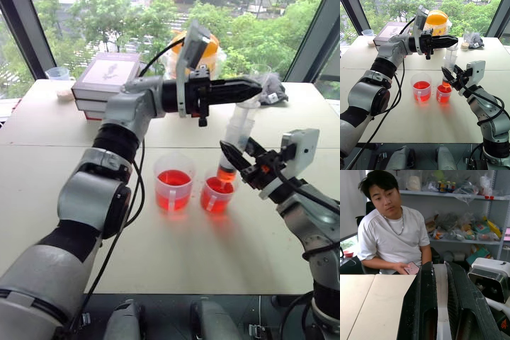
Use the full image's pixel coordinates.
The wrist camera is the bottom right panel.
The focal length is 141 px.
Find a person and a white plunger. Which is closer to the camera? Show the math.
Person: at (394, 237), depth ≈ 88.6 cm
White plunger: at (440, 287), depth ≈ 8.6 cm
Depths: 8.6 < 88.6
Closer to the camera: white plunger
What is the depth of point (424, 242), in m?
1.03
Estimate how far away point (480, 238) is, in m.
1.57
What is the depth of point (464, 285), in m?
0.07
